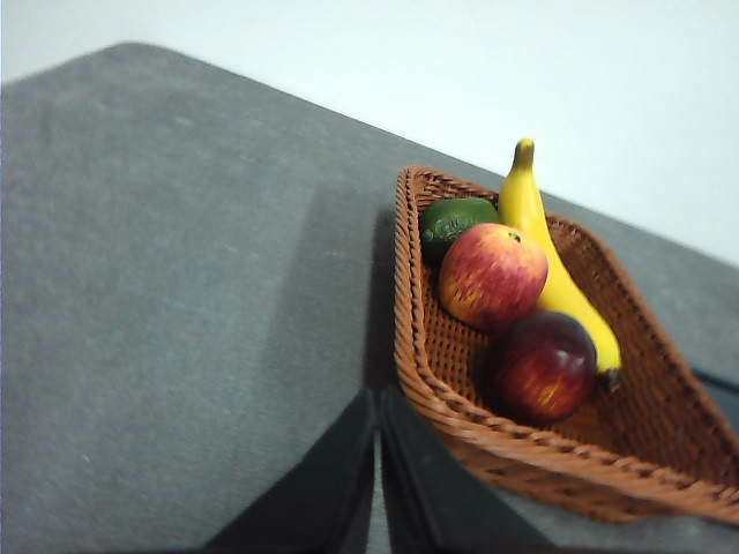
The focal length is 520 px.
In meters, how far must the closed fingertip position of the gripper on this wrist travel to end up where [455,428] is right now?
0.104

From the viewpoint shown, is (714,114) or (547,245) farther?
(714,114)

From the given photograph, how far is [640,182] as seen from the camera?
0.750m

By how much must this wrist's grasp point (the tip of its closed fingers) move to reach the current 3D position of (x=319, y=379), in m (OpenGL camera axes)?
(-0.034, -0.027, -0.169)

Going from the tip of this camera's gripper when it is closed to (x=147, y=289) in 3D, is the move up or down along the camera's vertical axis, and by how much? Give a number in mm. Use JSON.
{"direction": "up", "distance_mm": 23}

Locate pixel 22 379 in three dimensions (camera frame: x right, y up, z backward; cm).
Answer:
(-15.3, -4.4, -22.6)

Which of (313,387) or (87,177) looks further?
(87,177)

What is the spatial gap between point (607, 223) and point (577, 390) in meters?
0.541

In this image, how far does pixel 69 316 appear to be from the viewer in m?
0.262

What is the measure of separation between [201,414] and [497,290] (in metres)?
0.193

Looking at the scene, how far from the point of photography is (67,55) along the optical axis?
67.6cm

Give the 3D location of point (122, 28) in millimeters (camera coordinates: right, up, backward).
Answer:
(-317, 311, -655)

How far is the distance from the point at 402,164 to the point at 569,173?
26.6 cm

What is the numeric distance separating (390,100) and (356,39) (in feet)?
0.283

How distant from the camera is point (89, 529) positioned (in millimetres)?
189

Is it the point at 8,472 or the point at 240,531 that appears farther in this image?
the point at 8,472

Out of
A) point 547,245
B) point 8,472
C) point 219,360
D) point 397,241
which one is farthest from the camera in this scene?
point 547,245

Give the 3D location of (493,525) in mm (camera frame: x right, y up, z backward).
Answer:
(16, -33, -71)

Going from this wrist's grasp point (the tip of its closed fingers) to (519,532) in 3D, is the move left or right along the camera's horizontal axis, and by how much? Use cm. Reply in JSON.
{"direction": "right", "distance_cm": 1.8}

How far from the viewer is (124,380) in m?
0.245

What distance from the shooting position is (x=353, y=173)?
553mm

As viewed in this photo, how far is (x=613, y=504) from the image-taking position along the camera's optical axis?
0.265 m

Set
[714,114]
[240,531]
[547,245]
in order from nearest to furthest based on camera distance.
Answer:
[240,531]
[547,245]
[714,114]

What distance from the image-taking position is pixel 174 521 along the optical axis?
20.3 cm

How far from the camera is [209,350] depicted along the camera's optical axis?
0.915ft

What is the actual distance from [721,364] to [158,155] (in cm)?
54.7

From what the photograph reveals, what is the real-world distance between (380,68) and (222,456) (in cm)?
56.6
